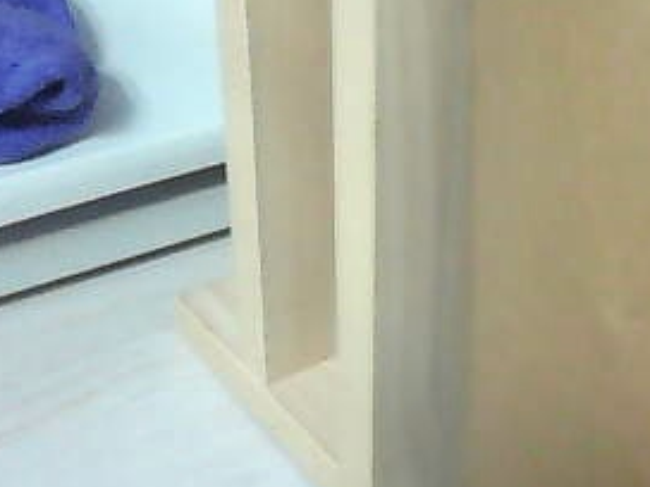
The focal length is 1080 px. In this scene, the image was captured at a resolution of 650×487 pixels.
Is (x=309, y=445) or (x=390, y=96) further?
(x=309, y=445)

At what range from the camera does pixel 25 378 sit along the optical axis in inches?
14.31

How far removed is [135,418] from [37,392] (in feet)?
0.108

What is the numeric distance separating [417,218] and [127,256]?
182mm

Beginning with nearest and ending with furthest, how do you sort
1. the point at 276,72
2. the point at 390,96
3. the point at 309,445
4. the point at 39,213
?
the point at 390,96
the point at 276,72
the point at 309,445
the point at 39,213

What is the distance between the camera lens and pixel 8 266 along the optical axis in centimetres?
38.1

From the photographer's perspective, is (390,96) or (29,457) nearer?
(390,96)

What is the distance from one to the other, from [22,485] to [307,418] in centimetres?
8.0

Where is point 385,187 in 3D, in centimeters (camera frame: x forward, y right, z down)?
(23.8, 1.3, -1.2)

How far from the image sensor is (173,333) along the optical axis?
0.380 meters

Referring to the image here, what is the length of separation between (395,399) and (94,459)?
0.105m

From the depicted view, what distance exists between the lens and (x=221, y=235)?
0.425m

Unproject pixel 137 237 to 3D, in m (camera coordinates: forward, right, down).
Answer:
(0.403, -0.066, -0.003)

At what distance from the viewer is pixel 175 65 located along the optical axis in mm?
422

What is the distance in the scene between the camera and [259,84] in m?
0.282

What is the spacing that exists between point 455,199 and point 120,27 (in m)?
0.241

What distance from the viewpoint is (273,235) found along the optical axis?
308mm

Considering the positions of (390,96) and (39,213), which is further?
(39,213)

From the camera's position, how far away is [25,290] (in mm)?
396

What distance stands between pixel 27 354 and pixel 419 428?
0.489 ft

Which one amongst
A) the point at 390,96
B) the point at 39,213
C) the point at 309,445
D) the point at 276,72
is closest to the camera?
the point at 390,96

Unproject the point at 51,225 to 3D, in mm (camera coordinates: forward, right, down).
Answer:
(379, -89, -6)

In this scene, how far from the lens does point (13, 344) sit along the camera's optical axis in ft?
1.235
